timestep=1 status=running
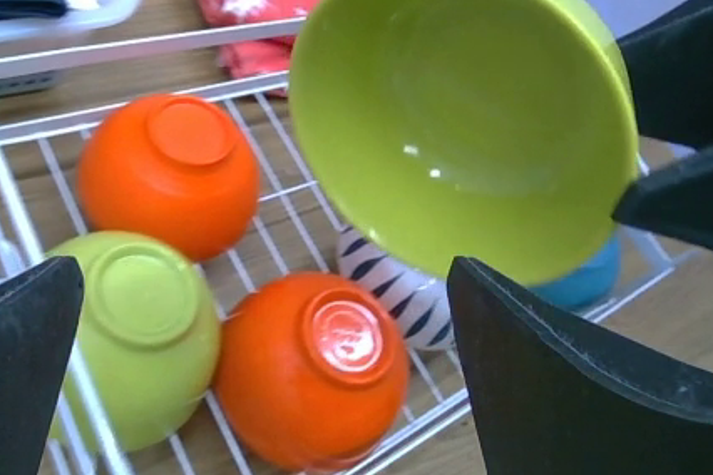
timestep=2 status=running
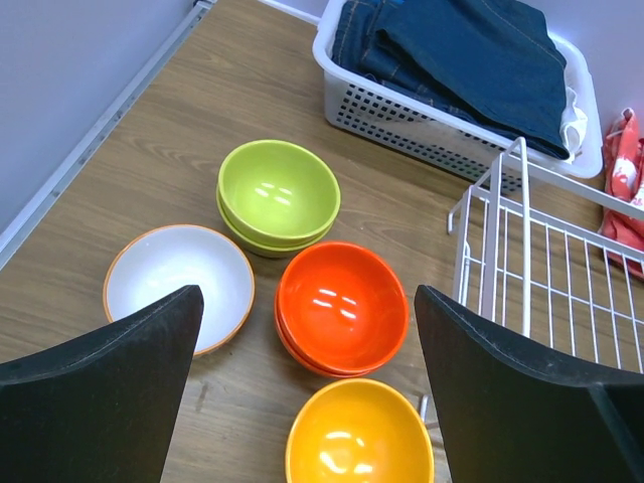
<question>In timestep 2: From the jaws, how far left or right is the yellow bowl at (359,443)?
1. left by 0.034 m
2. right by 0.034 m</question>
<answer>2</answer>
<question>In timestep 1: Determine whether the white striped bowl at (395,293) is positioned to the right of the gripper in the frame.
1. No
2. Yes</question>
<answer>2</answer>
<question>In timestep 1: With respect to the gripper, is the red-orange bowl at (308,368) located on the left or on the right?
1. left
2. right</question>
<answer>2</answer>
